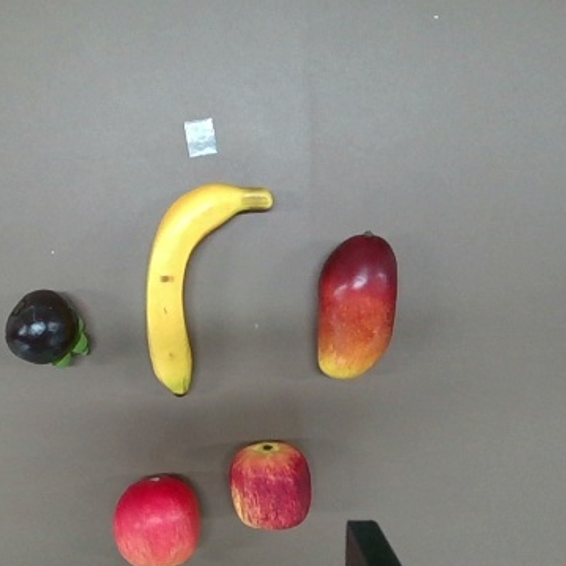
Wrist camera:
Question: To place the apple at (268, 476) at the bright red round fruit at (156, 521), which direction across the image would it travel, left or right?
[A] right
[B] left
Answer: B

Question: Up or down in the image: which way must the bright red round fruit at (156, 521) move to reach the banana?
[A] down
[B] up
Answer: B

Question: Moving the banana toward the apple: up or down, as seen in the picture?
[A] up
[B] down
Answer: B

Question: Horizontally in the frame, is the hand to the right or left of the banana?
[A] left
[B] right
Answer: A

